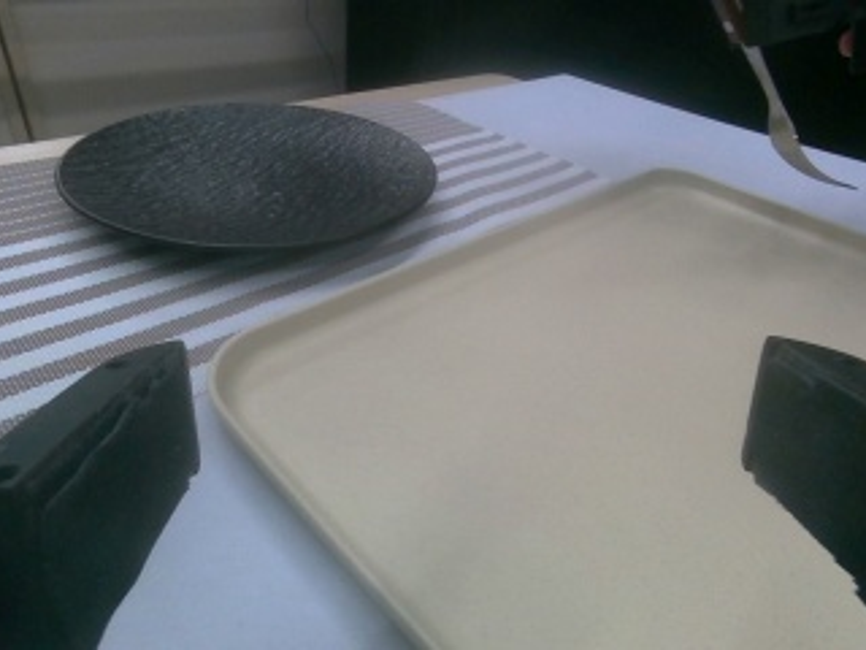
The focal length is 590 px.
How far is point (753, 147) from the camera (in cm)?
53.3
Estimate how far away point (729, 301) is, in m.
0.305
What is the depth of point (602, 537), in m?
0.184
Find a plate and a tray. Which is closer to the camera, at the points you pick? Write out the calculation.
Plate: at (225, 174), depth ~ 36.0 cm
Tray: at (485, 413), depth ~ 22.3 cm
Depths: 22.3 < 36.0
Closer to the camera: tray
